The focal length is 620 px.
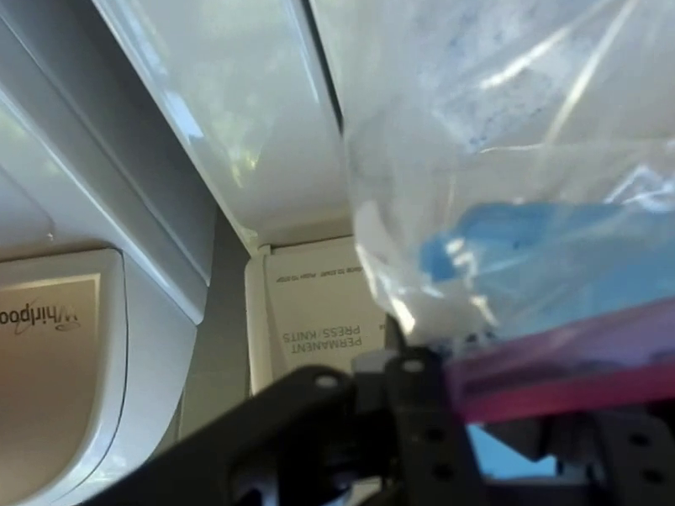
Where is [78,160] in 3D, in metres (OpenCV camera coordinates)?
(-0.151, -0.054, 0.356)

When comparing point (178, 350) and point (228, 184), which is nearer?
point (228, 184)

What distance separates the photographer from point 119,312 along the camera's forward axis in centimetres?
40.5

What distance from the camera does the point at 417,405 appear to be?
0.346ft

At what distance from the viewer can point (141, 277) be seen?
43.5 cm

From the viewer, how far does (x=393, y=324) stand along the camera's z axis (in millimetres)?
156

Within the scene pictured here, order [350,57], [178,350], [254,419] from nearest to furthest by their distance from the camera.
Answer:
[254,419], [350,57], [178,350]

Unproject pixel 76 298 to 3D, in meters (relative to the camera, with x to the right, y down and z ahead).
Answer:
(-0.173, 0.030, 0.400)

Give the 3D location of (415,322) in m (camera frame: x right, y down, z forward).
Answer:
(0.019, 0.017, 0.148)

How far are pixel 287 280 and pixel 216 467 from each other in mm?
290

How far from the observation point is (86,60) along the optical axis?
35.7cm

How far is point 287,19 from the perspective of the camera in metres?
0.273

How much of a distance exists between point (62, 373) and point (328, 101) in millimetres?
250

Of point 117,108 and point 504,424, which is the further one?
point 117,108

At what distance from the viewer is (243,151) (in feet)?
1.114

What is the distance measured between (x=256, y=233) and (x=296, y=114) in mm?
105

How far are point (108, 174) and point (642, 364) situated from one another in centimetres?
34.5

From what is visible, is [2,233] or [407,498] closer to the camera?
[407,498]

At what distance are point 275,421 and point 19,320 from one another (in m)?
0.362

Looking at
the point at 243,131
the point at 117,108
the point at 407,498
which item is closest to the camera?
the point at 407,498

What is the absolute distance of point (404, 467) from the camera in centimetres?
8.8

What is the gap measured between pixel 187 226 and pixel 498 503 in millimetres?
437

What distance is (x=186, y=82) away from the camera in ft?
0.970
